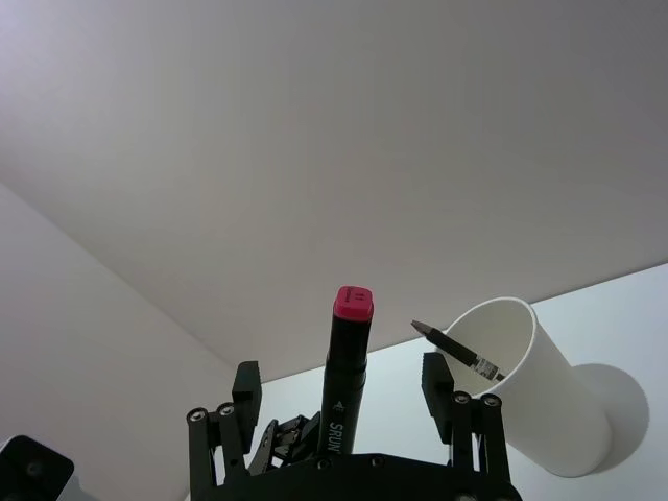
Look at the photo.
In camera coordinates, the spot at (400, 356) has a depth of 58 cm.
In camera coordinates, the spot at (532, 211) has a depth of 39 cm.
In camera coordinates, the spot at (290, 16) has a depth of 35 cm.
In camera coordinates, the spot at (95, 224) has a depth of 75 cm.
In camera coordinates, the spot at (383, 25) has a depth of 32 cm.
